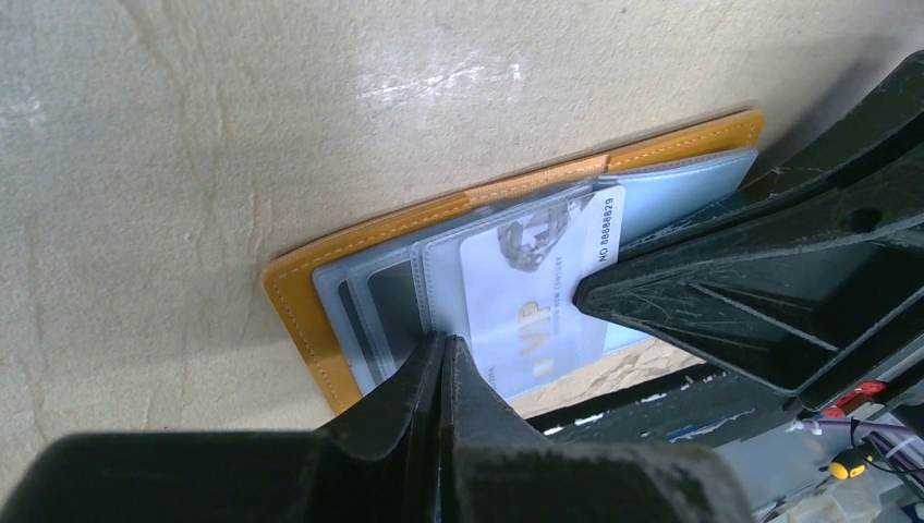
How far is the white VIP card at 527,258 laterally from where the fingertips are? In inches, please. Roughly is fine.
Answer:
Roughly 1 in to the right for the white VIP card at 527,258.
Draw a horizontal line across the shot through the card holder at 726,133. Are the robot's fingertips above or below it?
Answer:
In the shot, the robot's fingertips are below the card holder at 726,133.
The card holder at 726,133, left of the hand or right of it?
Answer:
Pretty sure it's right.
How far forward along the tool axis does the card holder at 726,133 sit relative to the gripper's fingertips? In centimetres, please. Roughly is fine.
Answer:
5 cm more.
